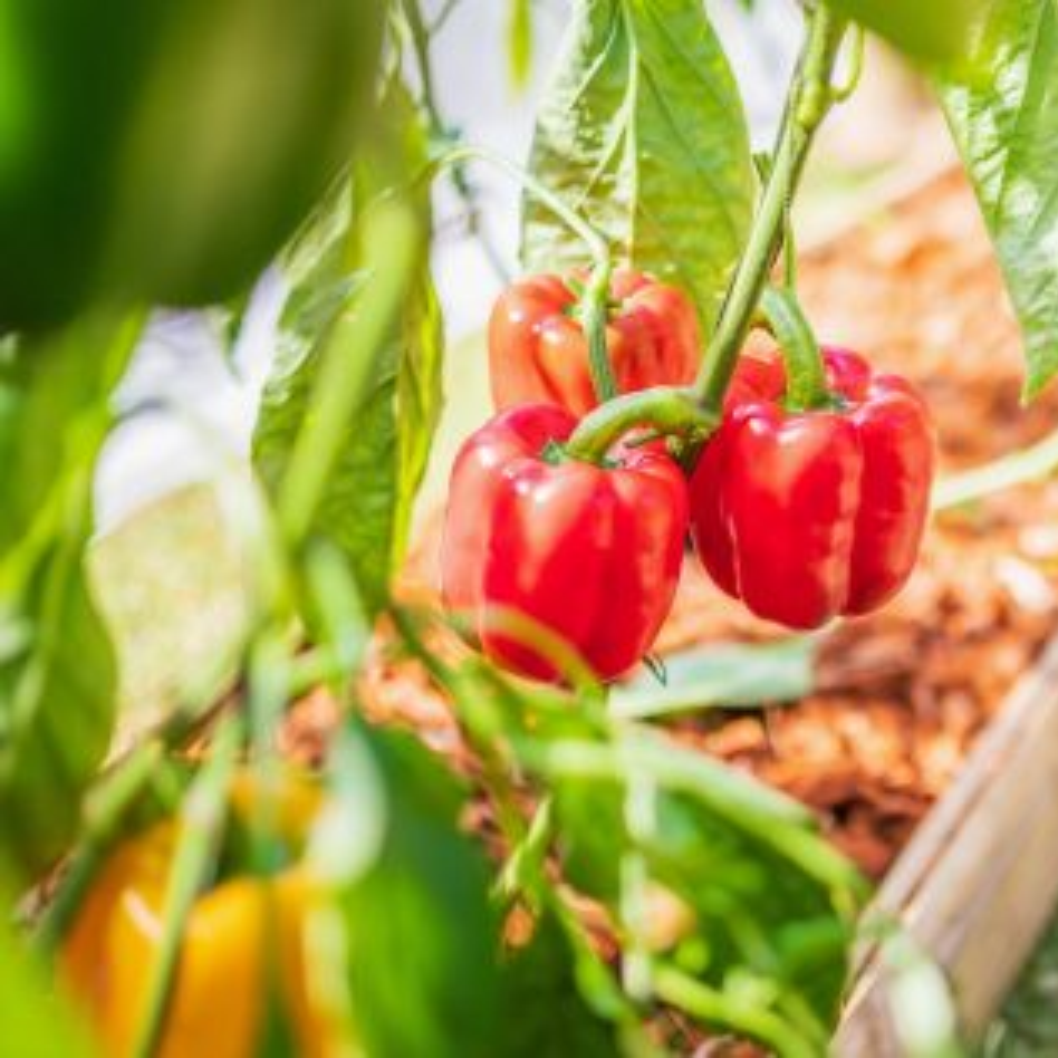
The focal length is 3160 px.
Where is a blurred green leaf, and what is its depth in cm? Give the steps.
Location: (393, 380)
Opposite edges: (366, 594), (393, 92)
Span in the image = √((393 − 366)² + (594 − 92)²) = 503 px
Actual span ≈ 16.4 cm
Distance = focal length × actual span / span in the image = 3160 × 16.4 / 503 = 103.0 cm
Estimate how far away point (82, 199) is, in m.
0.634
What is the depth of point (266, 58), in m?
0.614
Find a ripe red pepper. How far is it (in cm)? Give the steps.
Location: (560, 544)
Opposite edges: (477, 433), (644, 651)
Span in the image = √((644 − 477)² + (651 − 433)²) = 275 px
Actual span ≈ 8.9 cm
Distance = focal length × actual span / span in the image = 3160 × 8.9 / 275 = 102.3 cm
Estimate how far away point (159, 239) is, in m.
0.626
